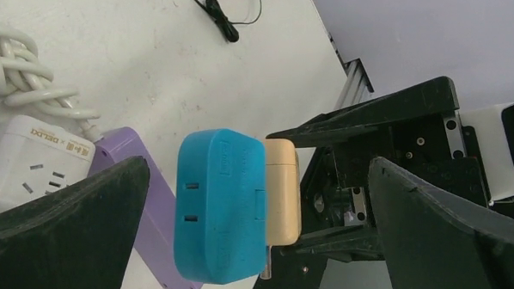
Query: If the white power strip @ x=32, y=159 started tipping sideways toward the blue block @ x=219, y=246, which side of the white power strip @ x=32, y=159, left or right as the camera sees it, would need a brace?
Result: Right.
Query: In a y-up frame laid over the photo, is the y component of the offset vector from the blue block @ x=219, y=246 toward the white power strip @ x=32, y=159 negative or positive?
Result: Positive.
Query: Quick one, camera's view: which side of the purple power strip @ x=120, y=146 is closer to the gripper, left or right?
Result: Right.
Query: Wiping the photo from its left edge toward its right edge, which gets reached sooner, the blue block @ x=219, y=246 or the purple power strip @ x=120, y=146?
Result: The purple power strip.
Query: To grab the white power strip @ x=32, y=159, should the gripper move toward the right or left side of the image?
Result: Left.
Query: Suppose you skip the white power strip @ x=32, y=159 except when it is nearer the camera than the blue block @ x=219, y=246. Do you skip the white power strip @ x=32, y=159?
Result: Yes.
